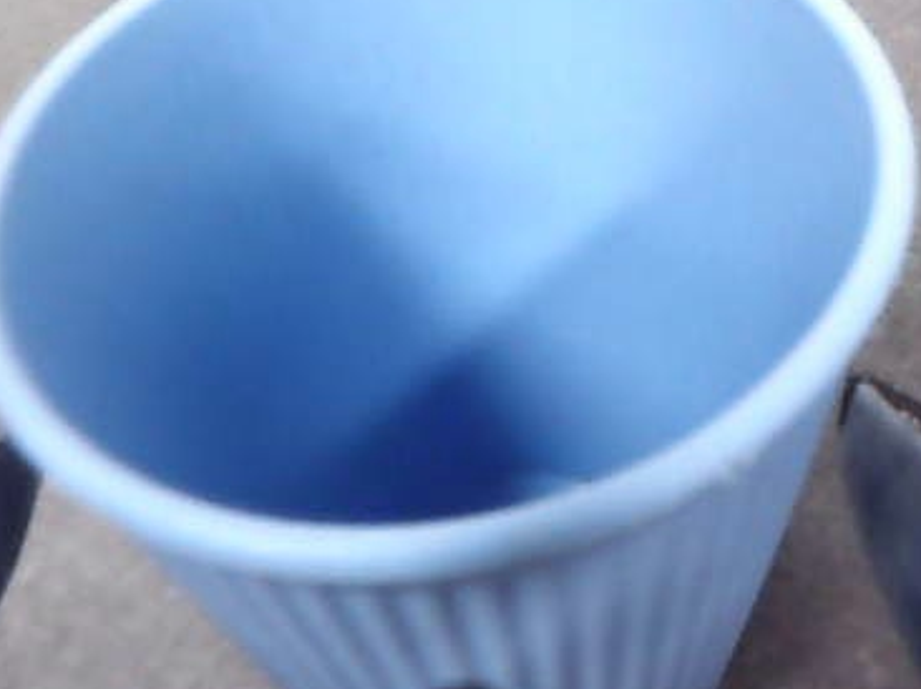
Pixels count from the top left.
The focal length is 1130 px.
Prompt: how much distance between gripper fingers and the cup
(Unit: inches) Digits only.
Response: 1.1

